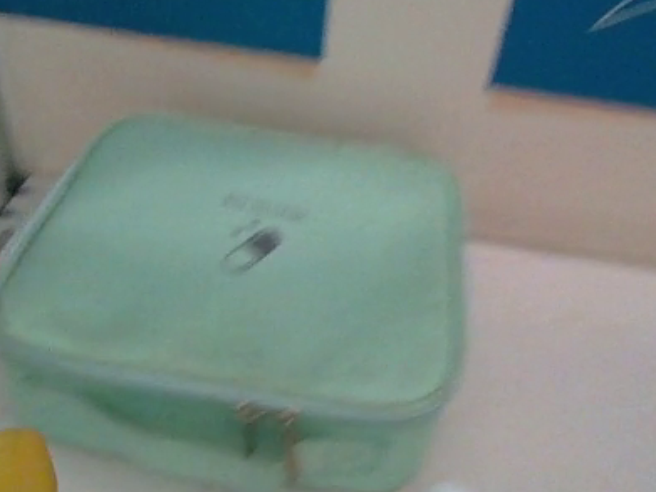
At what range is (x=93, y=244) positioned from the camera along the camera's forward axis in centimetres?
38.2

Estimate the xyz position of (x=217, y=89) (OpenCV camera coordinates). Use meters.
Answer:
(-0.086, -0.122, 0.513)

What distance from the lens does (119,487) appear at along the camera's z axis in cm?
37.1

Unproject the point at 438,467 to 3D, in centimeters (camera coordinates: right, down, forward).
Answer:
(6.6, 13.1, 39.4)

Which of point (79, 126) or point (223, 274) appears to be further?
point (79, 126)

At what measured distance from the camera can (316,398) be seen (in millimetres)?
320

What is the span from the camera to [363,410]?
319mm

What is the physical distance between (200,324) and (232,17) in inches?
9.42

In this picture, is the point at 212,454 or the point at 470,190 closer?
the point at 212,454

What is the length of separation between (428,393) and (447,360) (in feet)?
0.077

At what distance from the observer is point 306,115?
1.700ft

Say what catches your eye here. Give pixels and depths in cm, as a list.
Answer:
- mint-green zip pouch [237,293]: 36.7 cm

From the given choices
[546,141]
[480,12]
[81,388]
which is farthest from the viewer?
[546,141]

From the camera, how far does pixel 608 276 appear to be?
52.8cm

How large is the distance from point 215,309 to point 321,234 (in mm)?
84

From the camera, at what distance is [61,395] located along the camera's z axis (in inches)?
13.53

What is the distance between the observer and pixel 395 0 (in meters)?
0.448

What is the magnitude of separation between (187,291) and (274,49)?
0.693 feet
